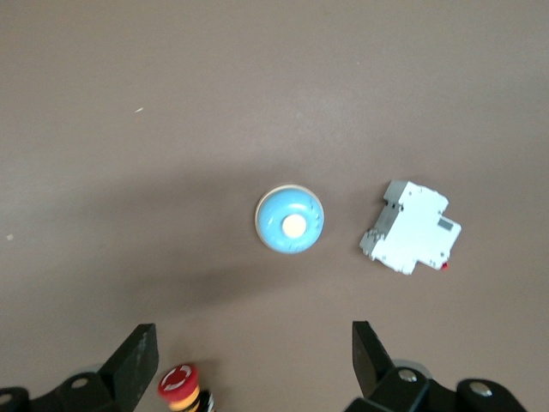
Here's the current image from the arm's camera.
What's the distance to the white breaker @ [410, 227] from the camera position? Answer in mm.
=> 295
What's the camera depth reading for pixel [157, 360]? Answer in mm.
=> 146
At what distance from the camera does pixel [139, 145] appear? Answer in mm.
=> 299
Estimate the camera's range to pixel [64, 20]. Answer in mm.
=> 280
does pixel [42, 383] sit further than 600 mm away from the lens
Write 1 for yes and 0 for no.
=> 0
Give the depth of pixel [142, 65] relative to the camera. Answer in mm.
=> 290
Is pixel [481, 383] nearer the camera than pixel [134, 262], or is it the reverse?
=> pixel [481, 383]
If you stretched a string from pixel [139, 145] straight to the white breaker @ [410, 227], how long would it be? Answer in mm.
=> 254
